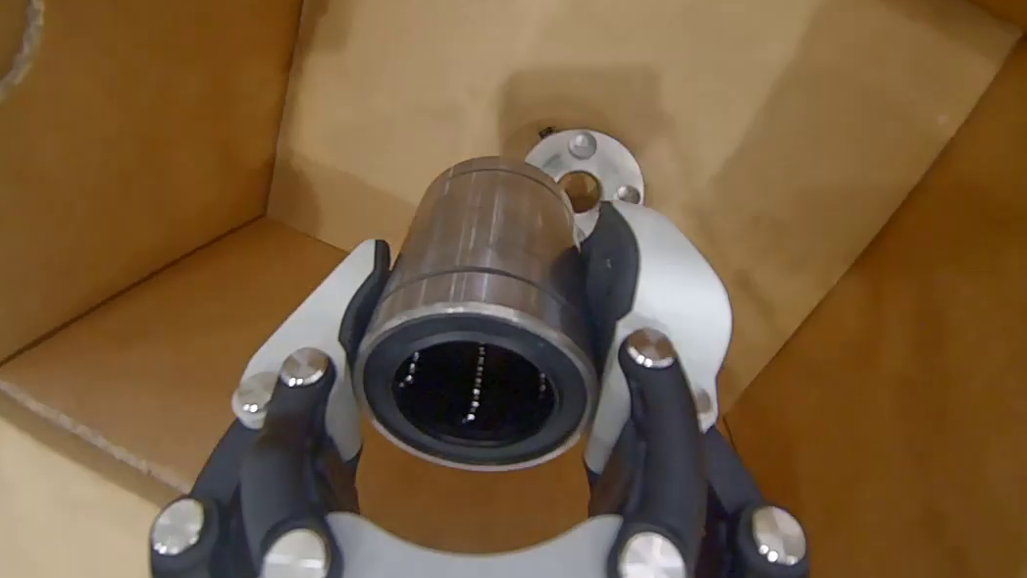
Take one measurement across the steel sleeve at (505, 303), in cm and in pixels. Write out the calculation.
Real span ≈ 7.8 cm
Opposite edges: (442, 463), (554, 183)
Span in pixels = sqrt((554 - 442)^2 + (463 - 183)^2) = 302 px
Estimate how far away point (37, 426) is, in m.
0.137
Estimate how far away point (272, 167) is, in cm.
25.7
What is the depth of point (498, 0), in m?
0.202
